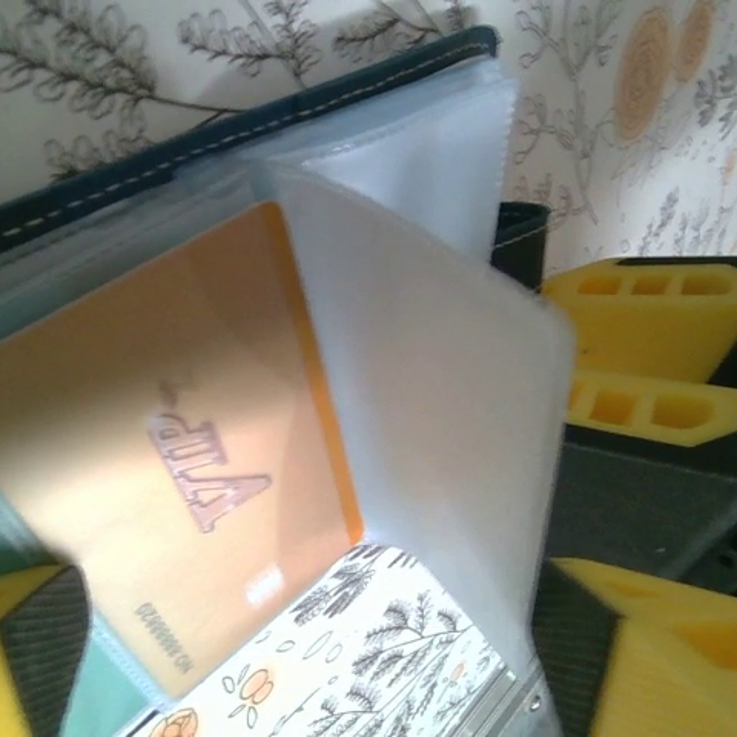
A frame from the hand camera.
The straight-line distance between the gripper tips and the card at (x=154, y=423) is 3.5 cm.
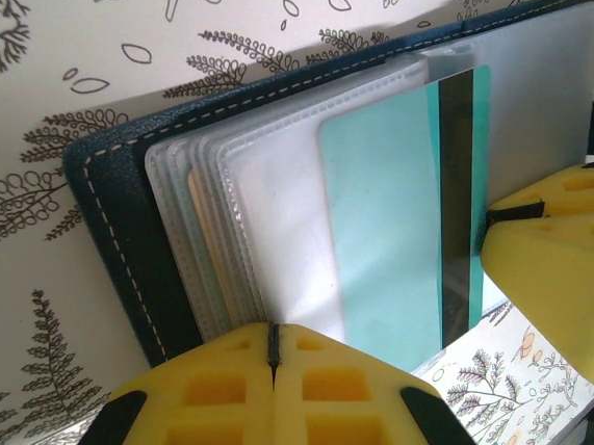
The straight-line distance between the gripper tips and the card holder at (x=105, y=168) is 5.4 cm.
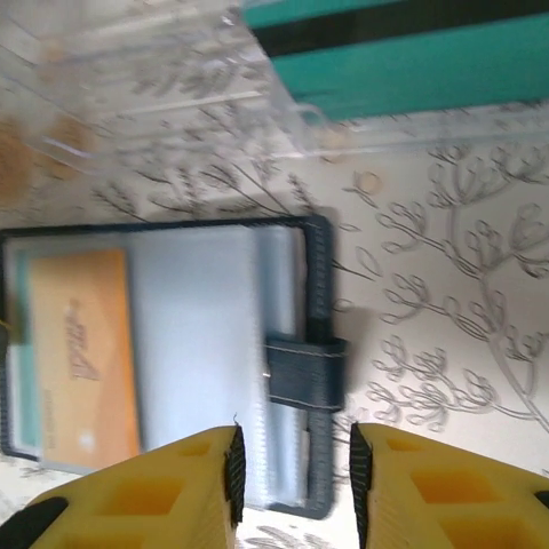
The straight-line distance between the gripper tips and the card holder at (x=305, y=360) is 4.7 cm.
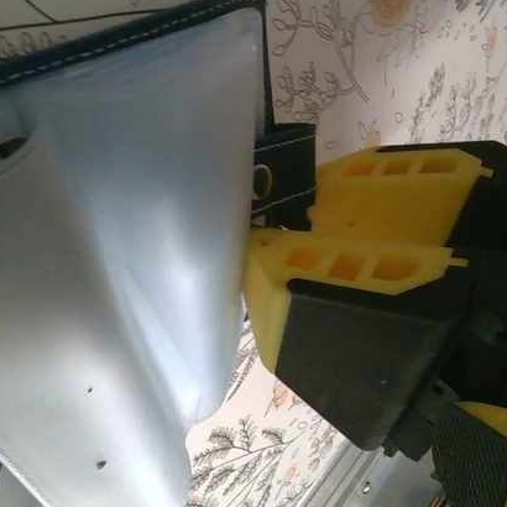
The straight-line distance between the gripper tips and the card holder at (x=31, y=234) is 5.1 cm.
